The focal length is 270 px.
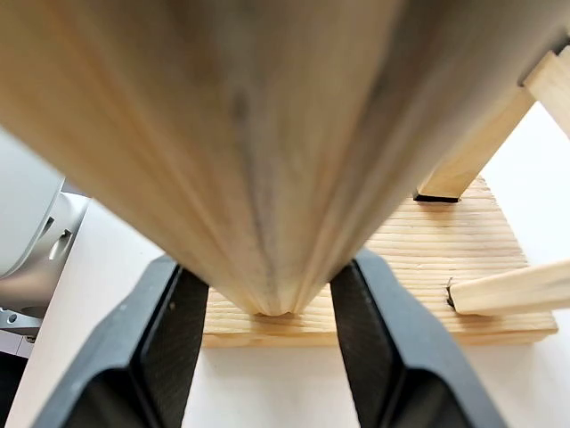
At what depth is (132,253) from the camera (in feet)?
0.70

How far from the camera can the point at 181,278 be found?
7.2cm

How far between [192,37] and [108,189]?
29 millimetres

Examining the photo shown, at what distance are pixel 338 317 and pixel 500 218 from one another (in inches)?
7.06

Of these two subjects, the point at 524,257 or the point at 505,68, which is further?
the point at 524,257

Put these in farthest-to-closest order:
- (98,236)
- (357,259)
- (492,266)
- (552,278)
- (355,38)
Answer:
(98,236), (492,266), (552,278), (357,259), (355,38)

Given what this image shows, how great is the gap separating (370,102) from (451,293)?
158 mm

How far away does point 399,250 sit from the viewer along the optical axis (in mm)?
178

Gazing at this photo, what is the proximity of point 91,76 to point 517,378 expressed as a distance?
9.35 inches

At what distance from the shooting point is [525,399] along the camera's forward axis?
0.512 feet

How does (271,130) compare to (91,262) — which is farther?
(91,262)

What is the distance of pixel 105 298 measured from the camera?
196 millimetres

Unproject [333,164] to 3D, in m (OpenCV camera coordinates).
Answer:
(0.009, -0.011, 0.044)

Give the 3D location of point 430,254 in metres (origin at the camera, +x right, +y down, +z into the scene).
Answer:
(0.098, 0.016, 0.174)

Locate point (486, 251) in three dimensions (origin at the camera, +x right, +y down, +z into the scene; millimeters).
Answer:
(135, 14, 175)

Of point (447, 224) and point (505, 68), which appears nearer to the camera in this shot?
point (505, 68)

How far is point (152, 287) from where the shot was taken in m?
0.07

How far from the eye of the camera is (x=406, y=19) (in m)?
0.03

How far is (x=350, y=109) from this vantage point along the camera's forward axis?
37 mm

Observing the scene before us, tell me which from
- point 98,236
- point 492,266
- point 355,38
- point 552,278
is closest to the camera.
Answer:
point 355,38

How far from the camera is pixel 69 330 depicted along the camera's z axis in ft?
0.61

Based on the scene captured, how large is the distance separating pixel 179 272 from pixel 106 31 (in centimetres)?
5.4

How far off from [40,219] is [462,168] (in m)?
0.29
